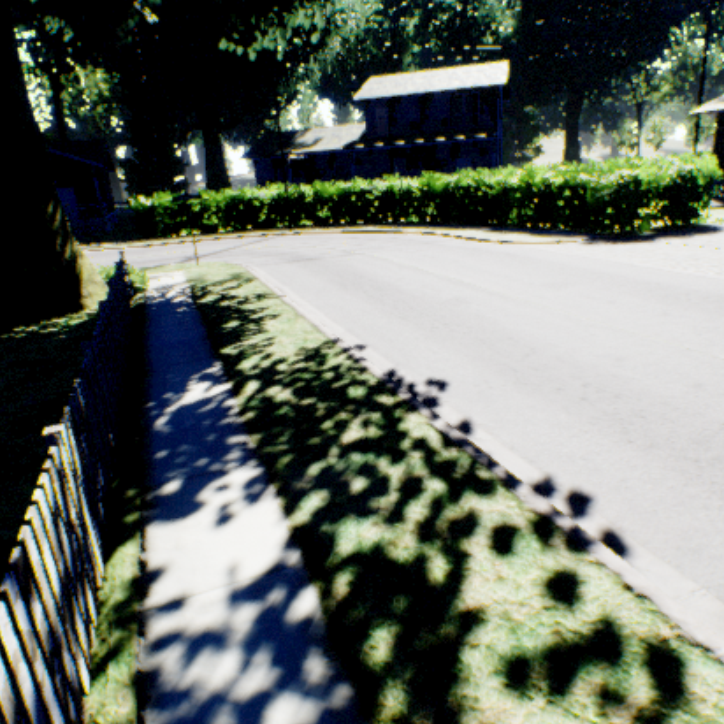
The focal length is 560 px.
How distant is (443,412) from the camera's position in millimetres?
6925

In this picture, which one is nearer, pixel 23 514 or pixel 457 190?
pixel 23 514

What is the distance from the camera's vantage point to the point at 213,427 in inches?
265

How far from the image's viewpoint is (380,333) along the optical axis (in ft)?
34.4

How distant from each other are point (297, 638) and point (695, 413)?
5135 mm

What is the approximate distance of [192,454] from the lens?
613 cm

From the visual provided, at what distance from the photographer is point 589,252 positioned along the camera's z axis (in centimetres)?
1700

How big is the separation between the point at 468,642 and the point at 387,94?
45045 mm

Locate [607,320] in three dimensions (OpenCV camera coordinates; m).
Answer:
(4.41, -0.74, 10.04)

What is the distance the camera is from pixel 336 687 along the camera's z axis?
126 inches

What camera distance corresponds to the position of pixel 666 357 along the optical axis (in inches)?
316

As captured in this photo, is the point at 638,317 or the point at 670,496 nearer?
the point at 670,496

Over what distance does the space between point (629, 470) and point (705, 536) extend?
41.6 inches

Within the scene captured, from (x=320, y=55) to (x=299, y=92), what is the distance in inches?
467

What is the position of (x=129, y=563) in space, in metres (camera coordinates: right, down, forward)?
(-1.82, 1.57, 4.41)

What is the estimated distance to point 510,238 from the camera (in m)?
20.9

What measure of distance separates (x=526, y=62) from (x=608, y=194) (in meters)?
60.9

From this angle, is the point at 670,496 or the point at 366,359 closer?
the point at 670,496

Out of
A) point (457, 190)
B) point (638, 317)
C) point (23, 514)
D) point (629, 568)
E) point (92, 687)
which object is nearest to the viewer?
point (92, 687)

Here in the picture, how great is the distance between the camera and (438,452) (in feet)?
18.7

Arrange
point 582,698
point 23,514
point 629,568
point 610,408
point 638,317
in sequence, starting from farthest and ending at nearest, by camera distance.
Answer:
point 638,317 > point 610,408 > point 23,514 > point 629,568 > point 582,698

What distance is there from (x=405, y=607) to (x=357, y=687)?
2.19ft

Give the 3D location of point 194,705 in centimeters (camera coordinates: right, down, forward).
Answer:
(-94, 194, 317)
